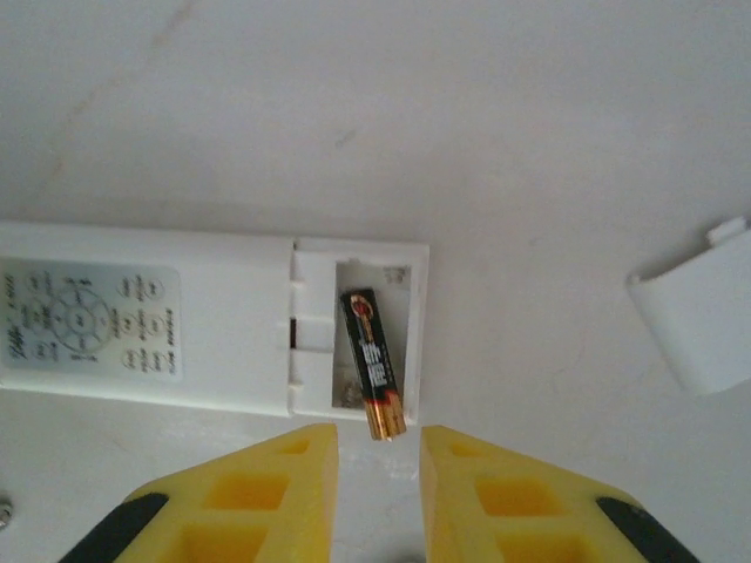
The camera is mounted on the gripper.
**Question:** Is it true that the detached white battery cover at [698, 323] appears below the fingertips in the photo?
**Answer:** No.

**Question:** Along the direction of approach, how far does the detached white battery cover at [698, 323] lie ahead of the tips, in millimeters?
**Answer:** 45 mm.

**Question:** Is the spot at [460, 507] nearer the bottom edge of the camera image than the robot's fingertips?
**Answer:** Yes.

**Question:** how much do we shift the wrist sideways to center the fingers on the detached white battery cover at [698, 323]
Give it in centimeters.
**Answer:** 9.3 cm right.

